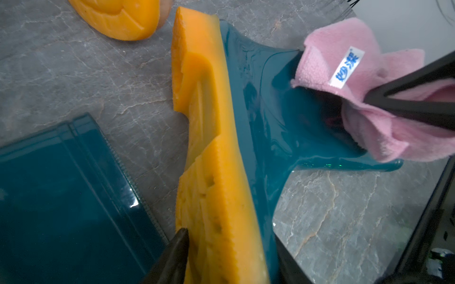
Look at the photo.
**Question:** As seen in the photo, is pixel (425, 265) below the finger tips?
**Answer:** Yes.

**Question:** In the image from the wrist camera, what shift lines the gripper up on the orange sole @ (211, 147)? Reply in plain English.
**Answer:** 0.3 in left and 2.1 in up.

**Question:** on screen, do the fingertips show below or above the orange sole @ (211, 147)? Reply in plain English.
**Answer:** In the picture, the fingertips are below the orange sole @ (211, 147).

